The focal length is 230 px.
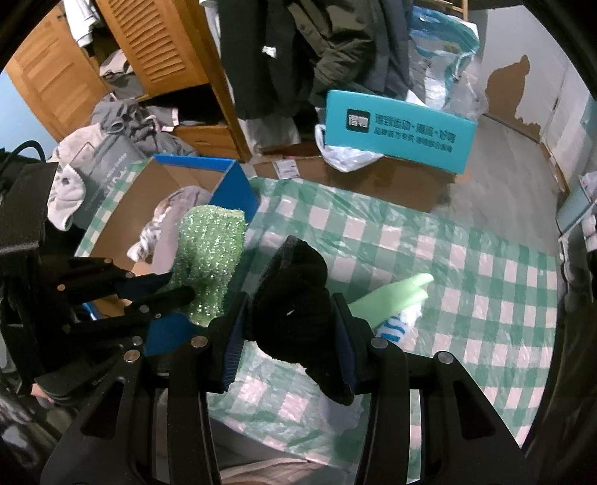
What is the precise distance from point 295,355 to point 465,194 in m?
0.984

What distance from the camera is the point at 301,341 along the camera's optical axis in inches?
3.87

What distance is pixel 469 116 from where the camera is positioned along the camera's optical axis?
344 millimetres

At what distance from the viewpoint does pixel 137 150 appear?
627mm

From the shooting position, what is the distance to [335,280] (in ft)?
1.061

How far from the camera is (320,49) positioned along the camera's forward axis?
0.417 m

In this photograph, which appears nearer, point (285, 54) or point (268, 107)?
point (285, 54)

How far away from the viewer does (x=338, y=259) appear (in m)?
0.335

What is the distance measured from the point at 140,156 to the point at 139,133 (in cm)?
30.6

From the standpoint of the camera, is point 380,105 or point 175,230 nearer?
point 175,230

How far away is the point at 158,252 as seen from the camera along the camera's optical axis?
1.144ft

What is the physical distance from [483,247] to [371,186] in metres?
0.377

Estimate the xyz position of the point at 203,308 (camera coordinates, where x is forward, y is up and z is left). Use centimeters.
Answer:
(17.4, -5.5, 7.0)

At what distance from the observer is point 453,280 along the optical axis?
0.281m

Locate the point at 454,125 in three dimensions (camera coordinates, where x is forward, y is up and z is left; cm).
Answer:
(34.9, 24.6, -35.1)

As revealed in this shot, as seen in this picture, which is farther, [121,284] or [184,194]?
[184,194]

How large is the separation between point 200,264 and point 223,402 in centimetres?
21.9
